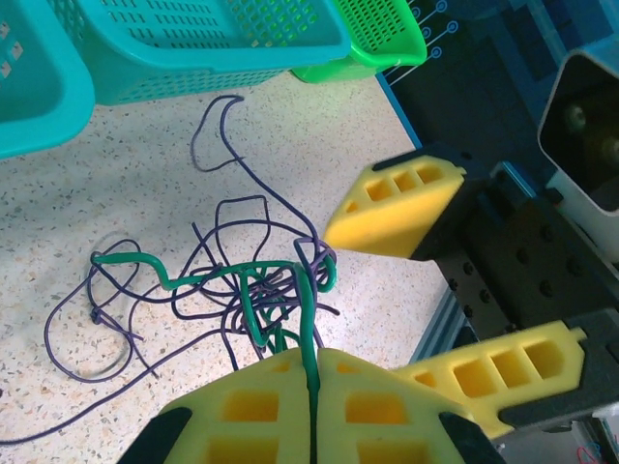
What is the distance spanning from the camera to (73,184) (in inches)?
9.94

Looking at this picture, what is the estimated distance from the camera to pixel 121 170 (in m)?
0.278

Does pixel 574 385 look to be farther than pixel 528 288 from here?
No

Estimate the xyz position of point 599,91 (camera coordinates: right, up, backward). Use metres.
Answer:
(0.089, 0.043, -0.114)

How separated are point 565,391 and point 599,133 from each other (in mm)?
81

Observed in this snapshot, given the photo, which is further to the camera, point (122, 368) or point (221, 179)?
point (221, 179)

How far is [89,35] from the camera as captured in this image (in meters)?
0.199

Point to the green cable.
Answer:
(308, 324)

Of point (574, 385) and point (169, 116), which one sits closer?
point (574, 385)

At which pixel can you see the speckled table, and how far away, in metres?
(117, 193), 0.271 metres

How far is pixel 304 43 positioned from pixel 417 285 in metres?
0.328

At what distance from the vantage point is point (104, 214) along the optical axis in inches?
10.23

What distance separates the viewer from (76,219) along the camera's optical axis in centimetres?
24.6

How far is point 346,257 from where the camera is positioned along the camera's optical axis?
423mm

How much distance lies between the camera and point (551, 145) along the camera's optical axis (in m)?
0.139

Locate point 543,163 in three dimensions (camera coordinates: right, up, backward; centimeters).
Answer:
(38.0, 11.0, -60.7)

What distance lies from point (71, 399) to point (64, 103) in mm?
163

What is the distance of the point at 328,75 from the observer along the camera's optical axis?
475mm

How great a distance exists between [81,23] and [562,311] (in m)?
0.263
